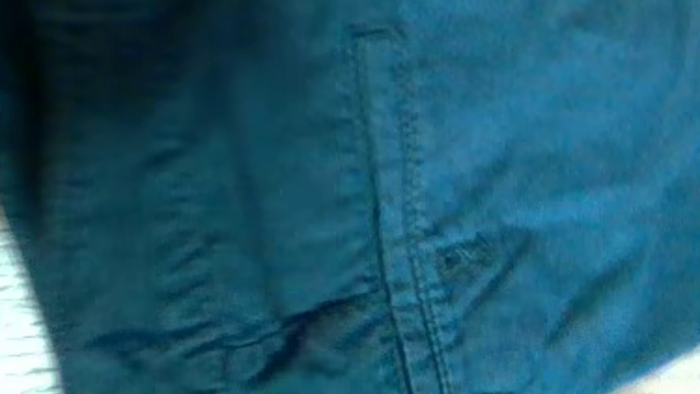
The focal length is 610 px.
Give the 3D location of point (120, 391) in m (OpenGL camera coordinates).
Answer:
(-0.055, -0.047, -0.139)

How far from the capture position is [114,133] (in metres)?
0.143

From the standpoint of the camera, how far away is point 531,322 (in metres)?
0.196

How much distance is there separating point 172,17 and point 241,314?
78 mm

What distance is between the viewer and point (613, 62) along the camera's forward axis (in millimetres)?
203

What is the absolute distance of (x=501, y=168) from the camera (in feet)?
0.616

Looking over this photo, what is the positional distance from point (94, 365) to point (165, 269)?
0.028m

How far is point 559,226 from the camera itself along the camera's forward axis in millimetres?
202

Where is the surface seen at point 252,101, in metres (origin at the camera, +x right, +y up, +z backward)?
(-0.026, 0.025, -0.158)

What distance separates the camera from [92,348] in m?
0.137

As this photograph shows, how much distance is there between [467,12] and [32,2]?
11.7 centimetres

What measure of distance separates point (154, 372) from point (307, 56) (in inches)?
3.52

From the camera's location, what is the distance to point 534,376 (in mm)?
197

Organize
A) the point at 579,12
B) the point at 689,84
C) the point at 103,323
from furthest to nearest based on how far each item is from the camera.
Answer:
the point at 689,84, the point at 579,12, the point at 103,323

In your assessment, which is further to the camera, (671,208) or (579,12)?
(671,208)

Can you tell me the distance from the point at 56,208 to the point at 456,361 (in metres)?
0.119

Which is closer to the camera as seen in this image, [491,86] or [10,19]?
[10,19]

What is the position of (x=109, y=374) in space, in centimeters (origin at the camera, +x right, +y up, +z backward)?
(-5.8, -4.2, -13.8)

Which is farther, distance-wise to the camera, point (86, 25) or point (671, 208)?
point (671, 208)

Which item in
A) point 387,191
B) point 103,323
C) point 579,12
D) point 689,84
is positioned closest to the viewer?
point 103,323

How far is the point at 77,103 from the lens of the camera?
0.140 m

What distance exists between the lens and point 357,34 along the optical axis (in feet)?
0.540
